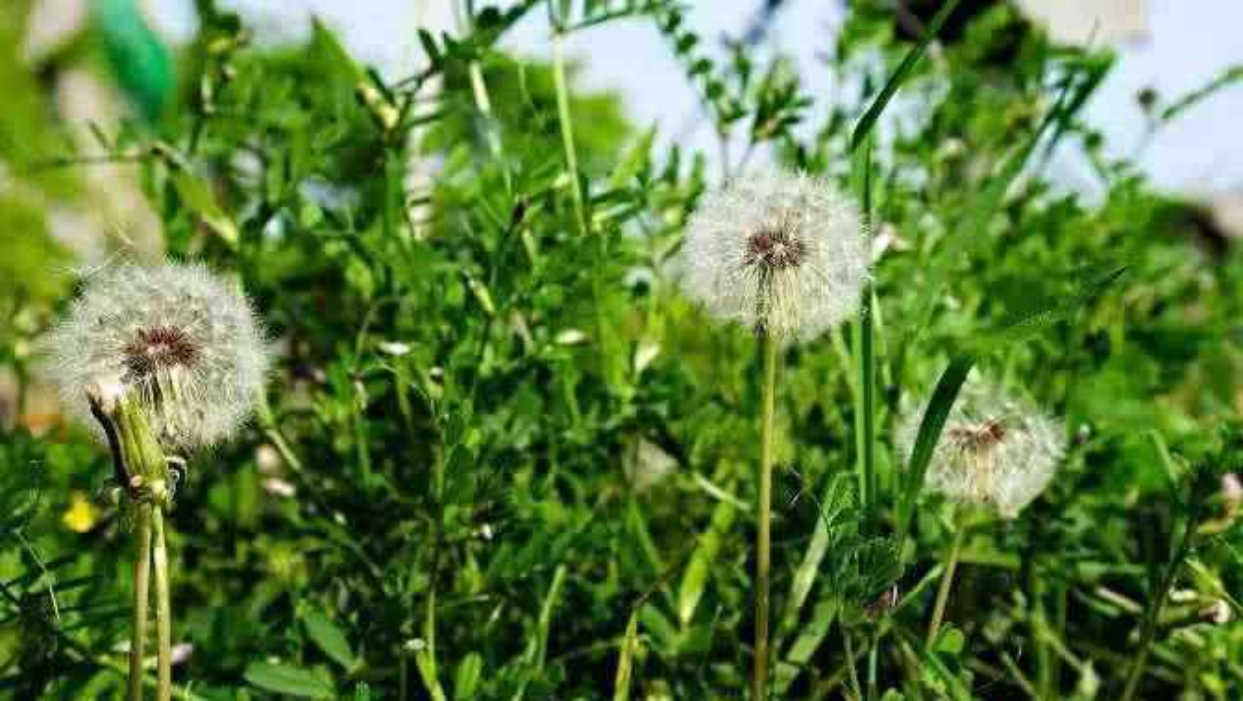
In reality, the dandelion stem at (946,581) is 3 millimeters wide.
For the green leaf at (986,208), the width is 5 millimeters.
The white fluffy seed at (163,350) has a width of 46 millimeters.
Width-wise, the grass blade at (866,361) comes in at 4 millimeters.
The z-distance from the camera to the grass blade at (866,361) is 434 millimeters.
From the look of it, the dandelion stem at (946,581) is 449 millimeters from the camera.
